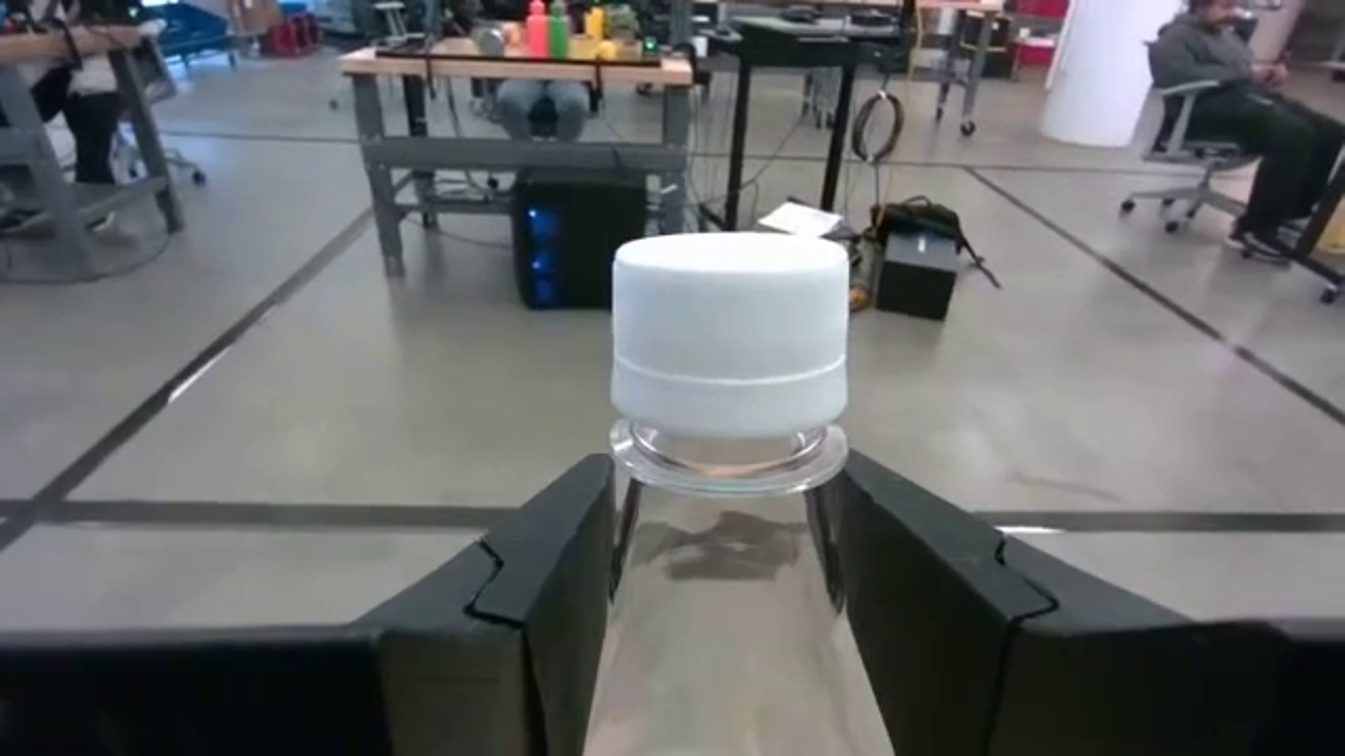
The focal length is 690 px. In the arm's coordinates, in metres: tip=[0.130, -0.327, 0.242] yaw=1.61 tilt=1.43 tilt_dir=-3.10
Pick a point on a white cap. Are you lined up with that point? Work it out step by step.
White cap: pixel (728, 334)
Where the gripper would land if lowered straight down: (735, 488)
Offset right in the picture: about -0.002 m
Offset up in the picture: about 0.001 m
Picture right, in the arm's axes = (cos(yaw), sin(yaw)) = (cos(1.61), sin(1.61)) = (-0.039, 0.999)
Picture up, in the arm's axes = (-sin(yaw), cos(yaw)) = (-0.999, -0.039)
Move = offset right * picture right + offset up * picture up = -0.002 * (-0.039, 0.999) + 0.001 * (-0.999, -0.039) = (-0.001, -0.002) m
New position = tip + move = (0.130, -0.327) + (-0.001, -0.002) = (0.129, -0.329) m
Length of the move = sqrt((-0.001)^2 + (-0.002)^2) = 0.002 m
Lined up (within 0.02 m)? 0.002 < 0.02, so yes
